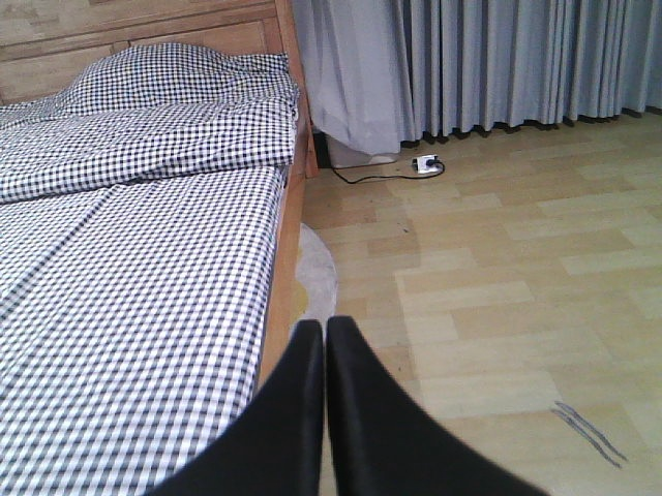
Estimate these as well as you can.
Input: Tell me which of the spot at (159, 275) and the white power strip located at (426, 164) is more distant from the lens.
Output: The white power strip located at (426, 164).
Input: How far away from the viewer does the spot at (107, 330) sit?
Output: Approximately 0.88m.
Input: Check the photo: how much farther is the spot at (440, 143) than the checked pillow located at (177, 67)?
Output: Approximately 0.58m.
Input: Along the optical axis, what's the offset from the spot at (132, 439) to the wooden headboard located at (156, 31)?
Output: Approximately 1.50m.
Input: Say the depth of the spot at (578, 284).
Output: Approximately 1.54m.
Input: Straight-line distance, the checked pillow located at (177, 67) to the white power strip located at (426, 164)?
Output: Approximately 1.16m.
Input: From the camera, how far is the spot at (101, 172)?
Output: Approximately 1.43m.
Input: Depth of the spot at (123, 117) from the viewer?
Output: Approximately 1.71m.
